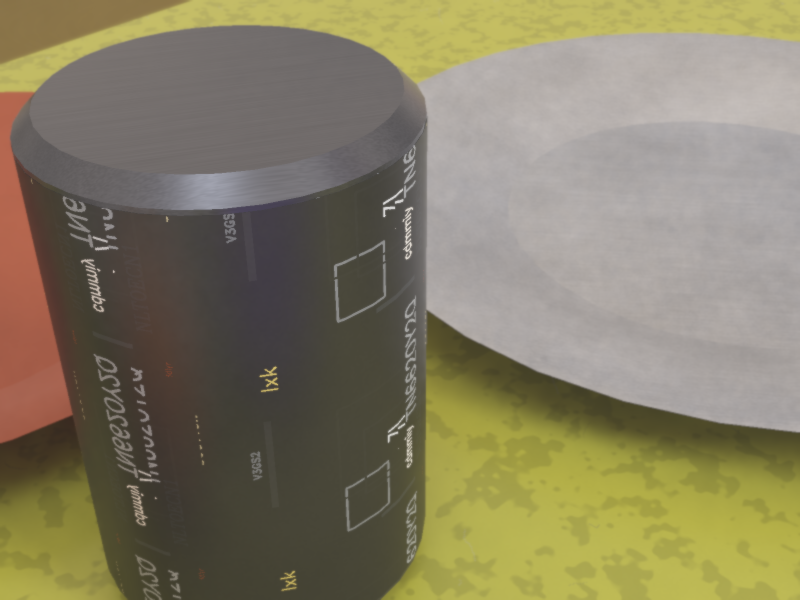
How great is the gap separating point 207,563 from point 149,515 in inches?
0.58

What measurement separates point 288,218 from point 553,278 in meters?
0.179

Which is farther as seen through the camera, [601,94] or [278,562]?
[601,94]

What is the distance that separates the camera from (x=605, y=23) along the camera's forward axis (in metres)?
0.535

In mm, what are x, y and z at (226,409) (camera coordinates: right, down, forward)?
(-30, 19, 189)

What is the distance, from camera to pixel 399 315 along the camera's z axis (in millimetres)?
200

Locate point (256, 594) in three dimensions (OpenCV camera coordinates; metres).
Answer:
(-0.028, 0.058, 0.215)

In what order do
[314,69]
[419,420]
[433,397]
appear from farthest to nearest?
[433,397]
[419,420]
[314,69]

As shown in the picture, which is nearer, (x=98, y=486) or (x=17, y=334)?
(x=98, y=486)

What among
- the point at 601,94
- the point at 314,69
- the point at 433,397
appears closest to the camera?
the point at 314,69

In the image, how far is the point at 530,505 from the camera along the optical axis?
262 millimetres

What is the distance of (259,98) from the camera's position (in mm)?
192

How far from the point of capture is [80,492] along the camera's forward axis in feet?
0.876

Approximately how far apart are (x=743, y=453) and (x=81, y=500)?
0.542 ft

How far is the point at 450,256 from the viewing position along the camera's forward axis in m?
0.332

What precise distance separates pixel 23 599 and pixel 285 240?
11.9cm

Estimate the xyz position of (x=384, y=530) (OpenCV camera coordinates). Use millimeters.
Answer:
(-3, 47, 223)

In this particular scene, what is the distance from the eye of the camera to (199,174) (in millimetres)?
168

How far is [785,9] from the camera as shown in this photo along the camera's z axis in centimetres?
55.0

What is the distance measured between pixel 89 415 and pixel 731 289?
0.673ft

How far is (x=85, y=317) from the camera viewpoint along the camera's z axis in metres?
0.187

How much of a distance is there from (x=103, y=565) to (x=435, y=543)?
7.6cm
